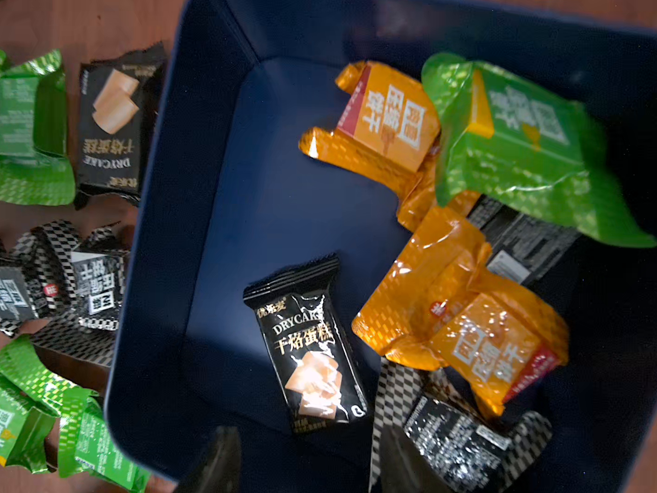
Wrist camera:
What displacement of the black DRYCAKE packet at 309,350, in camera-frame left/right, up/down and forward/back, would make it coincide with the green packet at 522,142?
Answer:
right by 0.074 m; up by 0.079 m; back by 0.052 m
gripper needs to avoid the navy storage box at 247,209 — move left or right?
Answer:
right
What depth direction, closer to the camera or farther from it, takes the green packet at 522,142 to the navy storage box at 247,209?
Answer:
farther
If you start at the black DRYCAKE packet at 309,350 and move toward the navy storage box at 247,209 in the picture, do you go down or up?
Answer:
up
